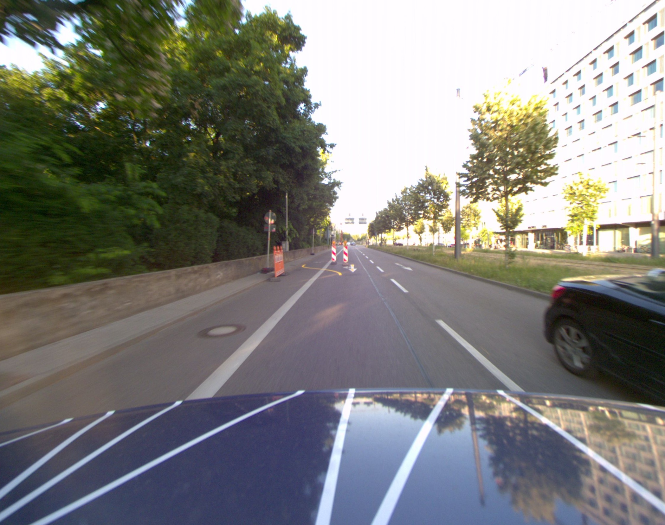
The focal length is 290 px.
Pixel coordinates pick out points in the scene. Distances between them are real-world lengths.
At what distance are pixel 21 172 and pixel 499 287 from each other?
1103cm

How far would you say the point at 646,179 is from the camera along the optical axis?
33.5 meters

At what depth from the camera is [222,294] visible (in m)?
9.21

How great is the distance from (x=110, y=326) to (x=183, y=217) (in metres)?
6.80

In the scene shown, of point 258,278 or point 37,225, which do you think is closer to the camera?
point 37,225

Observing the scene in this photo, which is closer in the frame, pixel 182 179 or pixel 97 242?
pixel 97 242

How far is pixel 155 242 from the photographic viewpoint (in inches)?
378

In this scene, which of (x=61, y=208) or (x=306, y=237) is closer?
(x=61, y=208)

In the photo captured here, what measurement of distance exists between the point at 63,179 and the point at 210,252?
674 cm

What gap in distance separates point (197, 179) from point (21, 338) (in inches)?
303

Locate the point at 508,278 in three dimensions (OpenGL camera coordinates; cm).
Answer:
(642, -56, -1008)

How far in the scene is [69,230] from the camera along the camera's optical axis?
578 cm

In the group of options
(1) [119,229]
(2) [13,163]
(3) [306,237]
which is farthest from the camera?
(3) [306,237]

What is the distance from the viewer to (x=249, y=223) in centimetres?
1875

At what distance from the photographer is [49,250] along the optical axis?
5.39m

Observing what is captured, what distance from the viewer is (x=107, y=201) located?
7.65 m

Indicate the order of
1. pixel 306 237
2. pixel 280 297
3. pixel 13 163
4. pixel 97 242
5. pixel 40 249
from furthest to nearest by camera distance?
1. pixel 306 237
2. pixel 280 297
3. pixel 97 242
4. pixel 40 249
5. pixel 13 163

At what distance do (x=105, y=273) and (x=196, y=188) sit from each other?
16.9ft

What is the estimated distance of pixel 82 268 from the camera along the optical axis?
6014mm

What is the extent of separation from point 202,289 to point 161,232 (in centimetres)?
298

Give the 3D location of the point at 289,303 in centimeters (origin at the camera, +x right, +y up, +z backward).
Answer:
(-112, -109, -803)

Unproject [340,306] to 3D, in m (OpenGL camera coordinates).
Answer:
(0.23, -1.10, -7.46)

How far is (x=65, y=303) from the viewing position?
474 cm
